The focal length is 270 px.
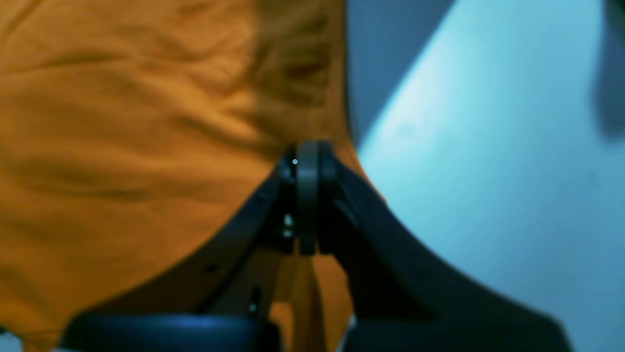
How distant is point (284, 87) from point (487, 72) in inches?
5.17

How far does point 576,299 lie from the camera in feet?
0.49

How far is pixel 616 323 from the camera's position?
0.480 feet

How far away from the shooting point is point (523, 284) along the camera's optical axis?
0.15 meters

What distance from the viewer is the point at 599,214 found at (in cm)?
15.6

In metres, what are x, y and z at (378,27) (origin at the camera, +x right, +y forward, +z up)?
(0.043, 0.178, 0.100)

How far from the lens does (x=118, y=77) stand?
0.18 m

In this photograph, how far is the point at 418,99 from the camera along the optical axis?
17.0cm

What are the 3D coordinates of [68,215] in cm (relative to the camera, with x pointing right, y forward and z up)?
(-15.1, 16.4, -2.4)

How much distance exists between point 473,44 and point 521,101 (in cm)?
4.8

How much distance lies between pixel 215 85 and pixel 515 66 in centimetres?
19.5

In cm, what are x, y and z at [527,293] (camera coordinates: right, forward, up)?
(12.2, 15.0, -6.6)

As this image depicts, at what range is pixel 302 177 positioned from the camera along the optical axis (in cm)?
9.0

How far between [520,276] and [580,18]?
176 mm

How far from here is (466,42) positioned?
0.574 feet

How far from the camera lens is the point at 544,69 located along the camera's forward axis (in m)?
0.17

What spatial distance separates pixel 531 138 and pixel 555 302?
0.10m

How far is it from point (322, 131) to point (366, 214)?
101mm
